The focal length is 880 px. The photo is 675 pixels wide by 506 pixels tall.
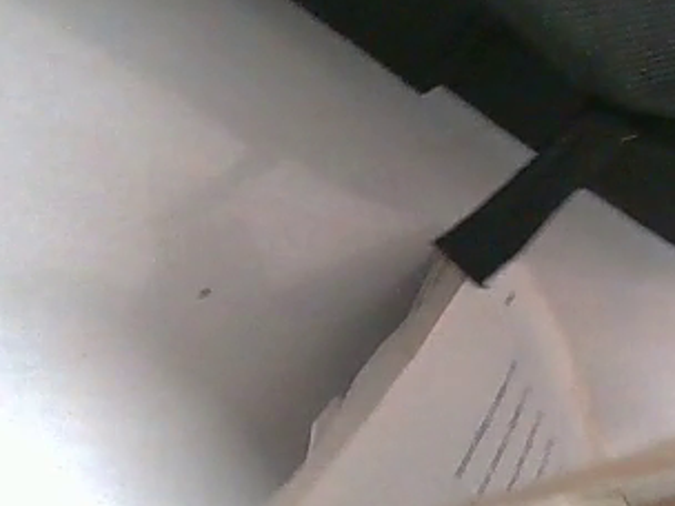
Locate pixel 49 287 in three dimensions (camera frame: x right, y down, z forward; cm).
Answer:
(-6.1, 0.8, 19.3)

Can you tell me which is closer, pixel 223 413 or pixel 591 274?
pixel 223 413

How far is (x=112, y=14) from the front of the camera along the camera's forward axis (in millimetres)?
194

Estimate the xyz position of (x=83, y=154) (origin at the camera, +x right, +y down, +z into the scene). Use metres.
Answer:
(-0.054, -0.021, 0.194)

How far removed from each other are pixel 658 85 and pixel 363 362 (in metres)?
0.105

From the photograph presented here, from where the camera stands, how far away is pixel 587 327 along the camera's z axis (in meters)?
0.261

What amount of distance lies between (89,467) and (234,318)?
46mm

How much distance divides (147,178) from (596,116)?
0.099 metres

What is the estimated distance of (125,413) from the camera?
20.0cm

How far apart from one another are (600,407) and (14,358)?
6.67 inches

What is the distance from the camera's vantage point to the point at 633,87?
14.5 centimetres

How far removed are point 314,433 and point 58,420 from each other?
0.057 meters

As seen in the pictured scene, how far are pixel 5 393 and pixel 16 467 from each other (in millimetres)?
16

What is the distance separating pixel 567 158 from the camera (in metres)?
0.148

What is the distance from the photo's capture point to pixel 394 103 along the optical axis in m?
0.223

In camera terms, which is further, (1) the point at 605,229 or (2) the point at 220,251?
(1) the point at 605,229

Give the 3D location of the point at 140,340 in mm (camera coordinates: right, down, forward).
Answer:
(-43, 20, 199)

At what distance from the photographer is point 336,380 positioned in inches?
8.52

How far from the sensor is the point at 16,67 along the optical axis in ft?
0.616

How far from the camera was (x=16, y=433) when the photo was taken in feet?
0.633

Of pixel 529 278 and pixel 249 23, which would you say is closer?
pixel 249 23
